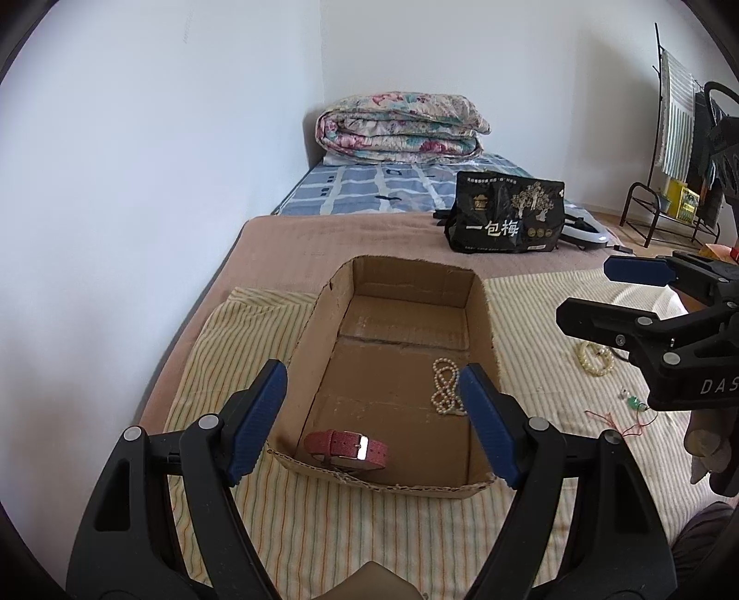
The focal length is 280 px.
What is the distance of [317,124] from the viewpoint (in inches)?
38.72

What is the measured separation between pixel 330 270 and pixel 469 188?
274mm

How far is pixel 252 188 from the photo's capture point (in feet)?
2.024

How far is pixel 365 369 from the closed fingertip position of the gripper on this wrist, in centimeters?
17.2

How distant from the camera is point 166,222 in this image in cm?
32.8

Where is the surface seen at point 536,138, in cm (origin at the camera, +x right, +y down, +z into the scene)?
(106.5, -98.2, 141.5)

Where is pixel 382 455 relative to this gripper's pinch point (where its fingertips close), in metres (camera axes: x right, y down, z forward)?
(0.009, 0.084, 0.052)

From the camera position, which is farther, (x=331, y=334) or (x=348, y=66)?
(x=348, y=66)

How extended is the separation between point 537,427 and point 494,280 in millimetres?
385

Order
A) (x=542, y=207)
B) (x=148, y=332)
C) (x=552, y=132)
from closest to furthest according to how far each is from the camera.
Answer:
(x=148, y=332) < (x=542, y=207) < (x=552, y=132)

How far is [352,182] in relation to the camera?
913mm

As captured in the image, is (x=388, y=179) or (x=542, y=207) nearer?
(x=542, y=207)

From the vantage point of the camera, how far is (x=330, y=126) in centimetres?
100.6

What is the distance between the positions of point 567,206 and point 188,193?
1.055m

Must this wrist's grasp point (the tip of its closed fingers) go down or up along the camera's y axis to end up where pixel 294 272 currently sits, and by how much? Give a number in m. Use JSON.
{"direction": "up", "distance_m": 0.066}

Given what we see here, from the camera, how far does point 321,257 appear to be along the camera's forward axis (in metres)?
0.487

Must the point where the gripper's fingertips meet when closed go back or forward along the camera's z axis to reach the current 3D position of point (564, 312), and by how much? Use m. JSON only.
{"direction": "back", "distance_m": 0.019}

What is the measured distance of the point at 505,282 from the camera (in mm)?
414

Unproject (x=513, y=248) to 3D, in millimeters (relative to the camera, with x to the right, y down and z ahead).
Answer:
(271, -81, 490)

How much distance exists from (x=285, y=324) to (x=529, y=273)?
0.401 metres

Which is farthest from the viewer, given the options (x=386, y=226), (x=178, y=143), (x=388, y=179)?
(x=388, y=179)

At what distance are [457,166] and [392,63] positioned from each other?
2.543 ft

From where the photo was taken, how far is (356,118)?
3.287ft

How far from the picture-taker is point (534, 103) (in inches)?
50.09

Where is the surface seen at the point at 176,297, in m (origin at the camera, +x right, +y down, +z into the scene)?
(-0.293, 0.010, 0.360)

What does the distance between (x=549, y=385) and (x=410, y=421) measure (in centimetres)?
16.6

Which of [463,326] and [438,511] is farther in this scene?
[463,326]
